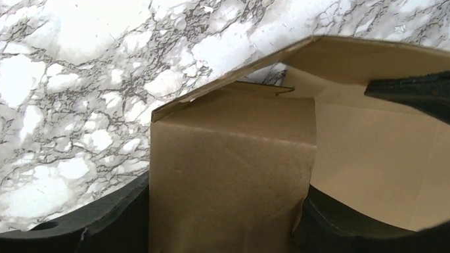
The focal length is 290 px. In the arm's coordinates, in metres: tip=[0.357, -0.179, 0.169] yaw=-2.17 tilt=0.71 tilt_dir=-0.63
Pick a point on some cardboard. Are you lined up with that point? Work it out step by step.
Cardboard: pixel (251, 141)
Spot straight below the gripper: (220, 171)
Error right in the picture: about 0.012 m
Error up in the picture: about 0.024 m
Picture right, in the arm's axes = (cos(yaw), sin(yaw)) = (cos(-2.17), sin(-2.17)) = (-0.564, -0.826)
Picture up, in the arm's axes = (-sin(yaw), cos(yaw)) = (0.826, -0.564)
Move = error right * picture right + error up * picture up = 0.012 * (-0.564, -0.826) + 0.024 * (0.826, -0.564) = (0.013, -0.023) m
Goal = tip + move = (0.357, -0.179) + (0.013, -0.023) = (0.370, -0.202) m
Distance to move = sqrt(0.013^2 + (-0.023)^2) = 0.026 m
Lined up (within 0.02 m)? 0.026 >= 0.02, so no
